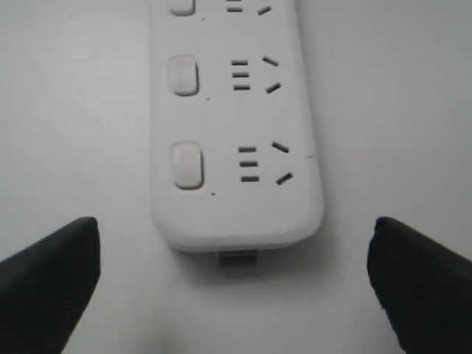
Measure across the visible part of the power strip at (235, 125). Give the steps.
Physical size ~ 7.0 cm
Opposite edges: (150, 126), (311, 125)
Size in pixels = sqrt((311 - 150)**2 + (126 - 125)**2) = 161 px
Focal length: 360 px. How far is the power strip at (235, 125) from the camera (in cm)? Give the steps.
Distance = focal length * physical size / size in pixels = 360 * 7.0 / 161 = 15.7 cm
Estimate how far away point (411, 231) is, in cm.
10.5
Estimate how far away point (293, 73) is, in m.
0.16
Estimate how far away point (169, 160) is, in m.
0.15
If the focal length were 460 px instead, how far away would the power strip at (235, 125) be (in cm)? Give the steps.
Distance = focal length * physical size / size in pixels = 460 * 7.0 / 161 = 20.0 cm
